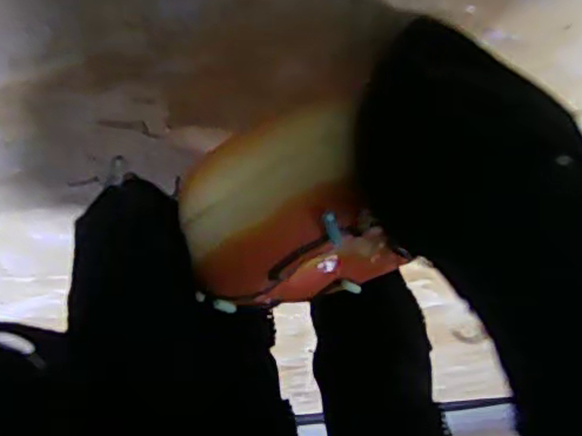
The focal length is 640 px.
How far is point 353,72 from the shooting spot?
9.2cm

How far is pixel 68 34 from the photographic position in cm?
8.1

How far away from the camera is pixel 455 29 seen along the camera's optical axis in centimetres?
8.6

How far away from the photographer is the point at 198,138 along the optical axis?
0.11 meters

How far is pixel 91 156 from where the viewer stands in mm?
109

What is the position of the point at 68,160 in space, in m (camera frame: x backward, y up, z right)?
(-0.110, 0.010, -0.038)

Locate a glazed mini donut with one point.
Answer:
(279,221)

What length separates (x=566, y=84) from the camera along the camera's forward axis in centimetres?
9.9

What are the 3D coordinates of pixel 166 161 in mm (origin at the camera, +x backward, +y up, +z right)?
(-113, 10, -22)

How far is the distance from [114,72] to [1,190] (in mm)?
44

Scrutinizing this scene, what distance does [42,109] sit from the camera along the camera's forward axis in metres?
0.10

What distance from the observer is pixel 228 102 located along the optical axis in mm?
98
